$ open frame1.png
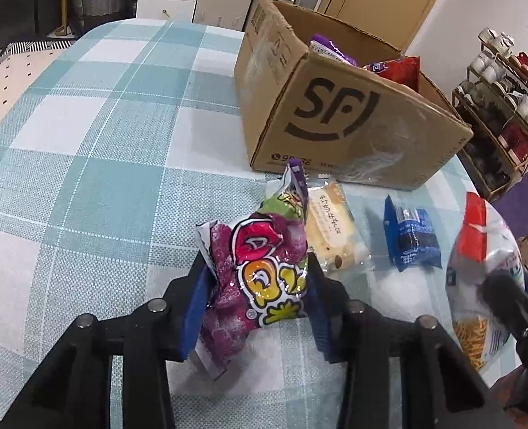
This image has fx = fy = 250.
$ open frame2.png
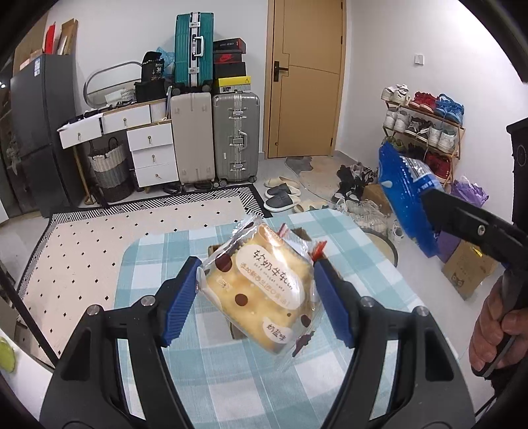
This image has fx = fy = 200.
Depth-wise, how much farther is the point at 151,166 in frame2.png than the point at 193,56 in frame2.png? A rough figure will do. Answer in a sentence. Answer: The point at 151,166 in frame2.png is farther from the camera than the point at 193,56 in frame2.png by 381 millimeters.
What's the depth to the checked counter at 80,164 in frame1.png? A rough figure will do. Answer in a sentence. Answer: From where the picture was taken, the checked counter at 80,164 in frame1.png is about 169 millimeters away.
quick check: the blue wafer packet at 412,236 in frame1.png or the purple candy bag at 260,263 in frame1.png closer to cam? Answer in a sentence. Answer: Of the two, the blue wafer packet at 412,236 in frame1.png and the purple candy bag at 260,263 in frame1.png, the one nearest the camera is the purple candy bag.
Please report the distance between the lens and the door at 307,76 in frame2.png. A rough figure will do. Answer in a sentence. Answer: The door at 307,76 in frame2.png is at a depth of 2230 millimeters.
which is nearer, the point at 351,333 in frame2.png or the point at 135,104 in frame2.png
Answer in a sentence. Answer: Between the point at 351,333 in frame2.png and the point at 135,104 in frame2.png, the one closer to the camera is the point at 351,333 in frame2.png.
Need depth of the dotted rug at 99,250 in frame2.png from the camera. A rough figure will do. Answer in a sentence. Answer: The depth of the dotted rug at 99,250 in frame2.png is 1219 millimeters.
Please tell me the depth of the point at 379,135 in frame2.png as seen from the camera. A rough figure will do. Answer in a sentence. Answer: Looking through the camera, the point at 379,135 in frame2.png is about 2152 millimeters away.
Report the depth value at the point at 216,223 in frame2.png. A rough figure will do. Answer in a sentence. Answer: The estimated depth of the point at 216,223 in frame2.png from the camera is 1576 millimeters.
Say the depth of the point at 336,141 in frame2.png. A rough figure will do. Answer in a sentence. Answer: The point at 336,141 in frame2.png lies at roughly 2958 millimeters from the camera.
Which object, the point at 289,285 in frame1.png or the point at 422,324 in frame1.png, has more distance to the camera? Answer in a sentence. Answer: Comparing the point at 289,285 in frame1.png with the point at 422,324 in frame1.png, the object at greater depth is the point at 289,285 in frame1.png.
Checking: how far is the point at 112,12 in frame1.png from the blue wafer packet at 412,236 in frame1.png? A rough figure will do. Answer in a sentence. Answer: From the point at 112,12 in frame1.png to the blue wafer packet at 412,236 in frame1.png it is 2078 millimeters.
